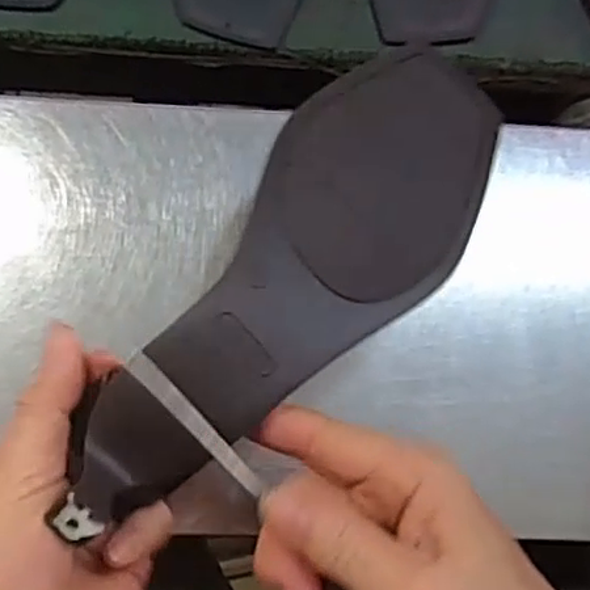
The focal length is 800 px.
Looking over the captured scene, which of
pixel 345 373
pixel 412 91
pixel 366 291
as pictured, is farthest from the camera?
pixel 345 373

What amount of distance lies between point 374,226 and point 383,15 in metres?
0.170

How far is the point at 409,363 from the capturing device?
374mm

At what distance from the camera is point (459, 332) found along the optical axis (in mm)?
378

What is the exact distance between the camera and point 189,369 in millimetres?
269

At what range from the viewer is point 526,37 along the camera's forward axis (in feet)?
1.406

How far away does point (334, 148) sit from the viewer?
0.304m

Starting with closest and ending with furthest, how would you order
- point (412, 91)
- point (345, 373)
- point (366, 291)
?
1. point (366, 291)
2. point (412, 91)
3. point (345, 373)

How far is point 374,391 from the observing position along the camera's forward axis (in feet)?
1.214

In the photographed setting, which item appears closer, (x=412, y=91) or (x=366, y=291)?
(x=366, y=291)

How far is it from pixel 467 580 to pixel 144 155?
0.231 meters

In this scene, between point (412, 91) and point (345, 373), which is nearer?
point (412, 91)

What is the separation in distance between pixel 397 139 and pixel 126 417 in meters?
0.146

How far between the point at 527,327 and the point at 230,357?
0.170 metres

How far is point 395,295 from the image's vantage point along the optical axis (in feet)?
0.951

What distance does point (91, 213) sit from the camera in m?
0.364

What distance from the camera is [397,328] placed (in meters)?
0.376

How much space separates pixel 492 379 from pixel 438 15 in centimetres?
18.9

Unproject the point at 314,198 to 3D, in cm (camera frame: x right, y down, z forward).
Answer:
(0.7, -3.5, 29.7)

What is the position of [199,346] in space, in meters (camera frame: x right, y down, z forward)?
(-0.033, 0.018, 0.272)

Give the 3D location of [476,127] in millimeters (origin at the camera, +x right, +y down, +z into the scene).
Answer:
(71, -66, 325)

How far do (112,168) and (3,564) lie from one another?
188mm
